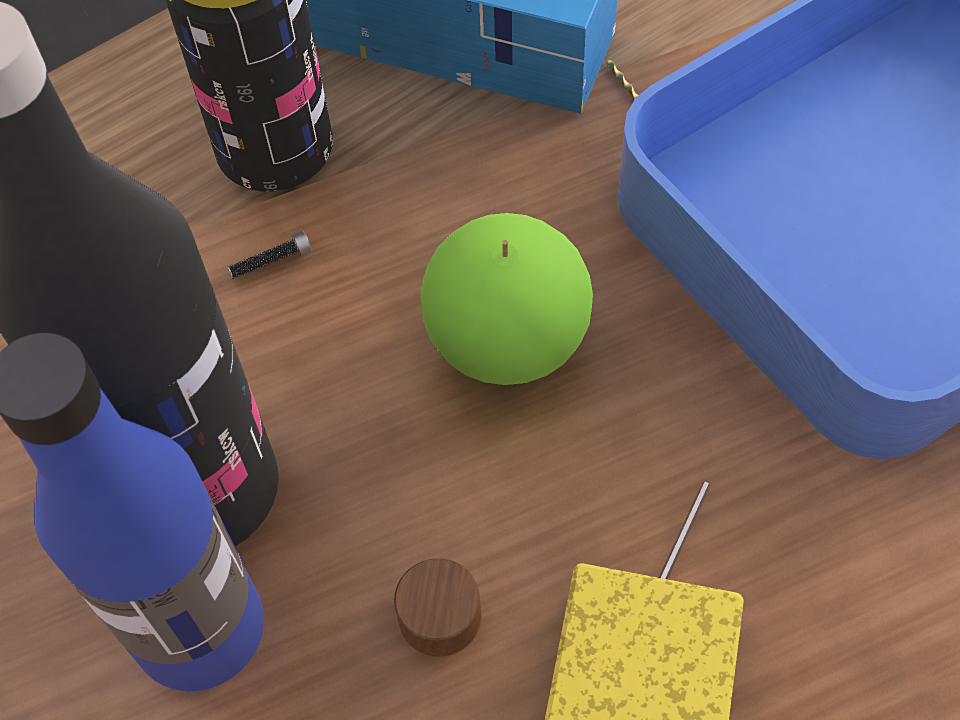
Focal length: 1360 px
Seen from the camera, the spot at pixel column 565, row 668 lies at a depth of 557 millimeters.
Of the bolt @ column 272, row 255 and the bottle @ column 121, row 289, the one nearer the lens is the bottle.
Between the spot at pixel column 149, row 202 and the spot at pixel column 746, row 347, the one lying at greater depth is the spot at pixel column 746, row 347.
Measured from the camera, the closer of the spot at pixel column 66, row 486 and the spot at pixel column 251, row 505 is the spot at pixel column 66, row 486.
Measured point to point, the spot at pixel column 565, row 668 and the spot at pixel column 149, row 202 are 251 millimeters apart.
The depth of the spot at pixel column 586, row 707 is 549 millimeters.
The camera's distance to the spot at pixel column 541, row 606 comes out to 609 millimeters.
